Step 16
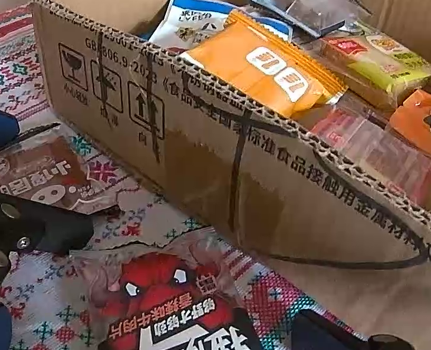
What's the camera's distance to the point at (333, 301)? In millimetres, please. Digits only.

148

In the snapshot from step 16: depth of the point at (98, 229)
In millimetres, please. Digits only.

177

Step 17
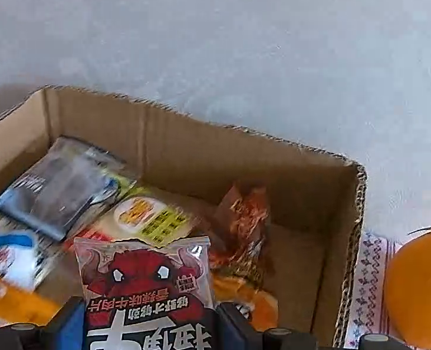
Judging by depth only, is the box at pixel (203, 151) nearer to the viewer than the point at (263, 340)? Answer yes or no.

No

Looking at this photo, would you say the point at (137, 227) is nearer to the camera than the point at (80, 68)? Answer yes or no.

Yes

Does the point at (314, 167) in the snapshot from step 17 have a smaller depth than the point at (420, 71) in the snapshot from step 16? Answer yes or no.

No

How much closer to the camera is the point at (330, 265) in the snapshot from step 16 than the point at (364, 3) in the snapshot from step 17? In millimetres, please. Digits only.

117

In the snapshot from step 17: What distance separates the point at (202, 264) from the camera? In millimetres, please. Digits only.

151

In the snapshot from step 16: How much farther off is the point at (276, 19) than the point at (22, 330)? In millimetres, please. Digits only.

129

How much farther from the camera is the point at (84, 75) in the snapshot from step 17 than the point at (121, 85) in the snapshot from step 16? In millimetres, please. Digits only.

173

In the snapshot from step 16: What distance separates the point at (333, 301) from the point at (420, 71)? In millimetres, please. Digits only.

174

